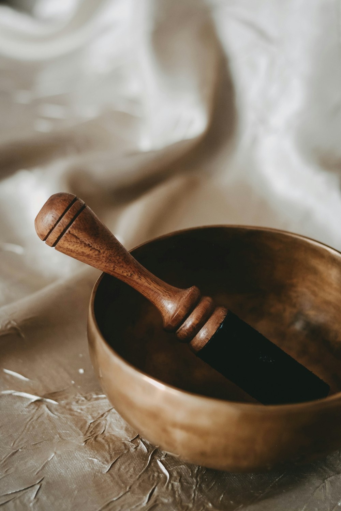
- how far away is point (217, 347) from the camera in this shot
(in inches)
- 15.3 in.
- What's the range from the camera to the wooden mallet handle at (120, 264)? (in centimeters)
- 38.7 cm.
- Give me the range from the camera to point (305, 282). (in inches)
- 17.8 in.
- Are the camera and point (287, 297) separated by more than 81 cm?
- No.
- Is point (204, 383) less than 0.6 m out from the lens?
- Yes.
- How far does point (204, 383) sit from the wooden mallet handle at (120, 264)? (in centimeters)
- 9.0 cm.
